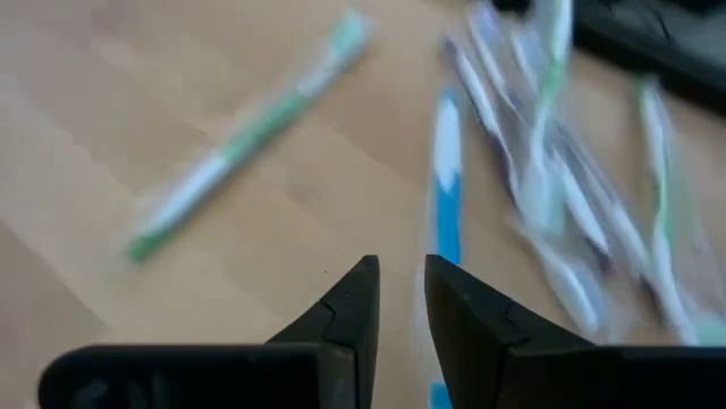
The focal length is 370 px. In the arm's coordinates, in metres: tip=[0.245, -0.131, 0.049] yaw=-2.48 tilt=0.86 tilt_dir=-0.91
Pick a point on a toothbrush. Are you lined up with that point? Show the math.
Toothbrush: pixel (346, 39)
Where the gripper would land, going straight down: (388, 312)
Error right in the picture ≈ -0.023 m
Error up in the picture ≈ 0.162 m
Picture right, in the arm's axes = (cos(yaw), sin(yaw)) = (cos(-2.48), sin(-2.48)) = (-0.789, -0.614)
Picture up, in the arm's axes = (-sin(yaw), cos(yaw)) = (0.614, -0.789)
Move = error right × picture right + error up × picture up = -0.023 × (-0.789, -0.614) + 0.162 × (0.614, -0.789) = (0.118, -0.114) m
Target = tip + move = (0.245, -0.131) + (0.118, -0.114) = (0.363, -0.245) m
Distance to move = √(0.118² + (-0.114)²) = 0.164 m
Lined up (within 0.02 m)? 0.164 ≥ 0.02, so no
